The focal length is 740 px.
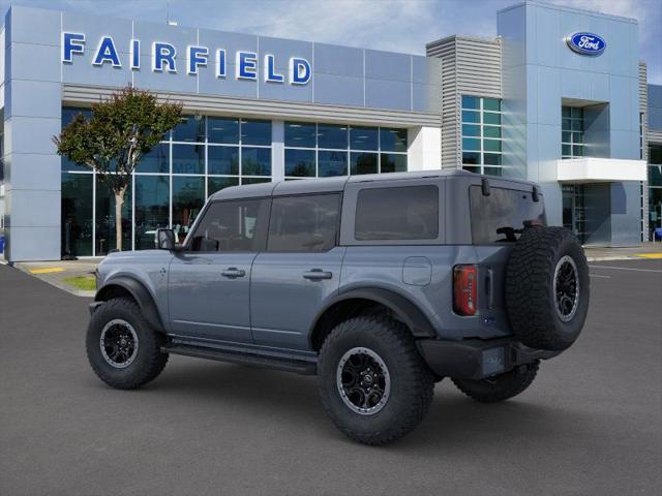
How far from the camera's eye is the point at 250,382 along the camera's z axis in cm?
725

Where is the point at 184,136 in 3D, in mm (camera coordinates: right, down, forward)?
(-5563, -4227, 28141)

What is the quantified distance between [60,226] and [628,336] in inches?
832

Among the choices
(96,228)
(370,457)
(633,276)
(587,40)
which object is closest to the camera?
(370,457)

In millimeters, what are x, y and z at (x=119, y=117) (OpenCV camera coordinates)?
(-5424, -3355, 18984)

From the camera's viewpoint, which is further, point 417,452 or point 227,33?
point 227,33

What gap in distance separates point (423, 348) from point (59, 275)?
57.3 ft

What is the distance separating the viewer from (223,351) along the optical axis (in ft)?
20.7

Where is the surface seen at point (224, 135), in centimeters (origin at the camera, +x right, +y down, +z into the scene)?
(-416, -440, 2902)

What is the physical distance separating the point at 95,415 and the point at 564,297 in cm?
373

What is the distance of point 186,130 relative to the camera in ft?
92.4

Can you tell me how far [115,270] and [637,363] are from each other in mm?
5648

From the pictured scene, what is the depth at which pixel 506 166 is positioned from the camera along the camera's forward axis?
33375mm

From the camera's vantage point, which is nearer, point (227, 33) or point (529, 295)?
point (529, 295)

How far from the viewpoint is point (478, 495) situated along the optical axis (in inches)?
165

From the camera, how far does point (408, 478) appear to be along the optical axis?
14.6 feet

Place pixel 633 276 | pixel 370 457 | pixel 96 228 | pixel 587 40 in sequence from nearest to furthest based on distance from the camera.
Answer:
pixel 370 457 < pixel 633 276 < pixel 96 228 < pixel 587 40

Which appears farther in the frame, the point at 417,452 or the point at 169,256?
the point at 169,256

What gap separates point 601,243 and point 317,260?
108 ft

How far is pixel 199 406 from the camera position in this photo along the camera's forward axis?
20.6 feet

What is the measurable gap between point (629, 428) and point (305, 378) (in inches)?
124

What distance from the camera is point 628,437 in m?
5.32

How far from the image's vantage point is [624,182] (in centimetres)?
3556
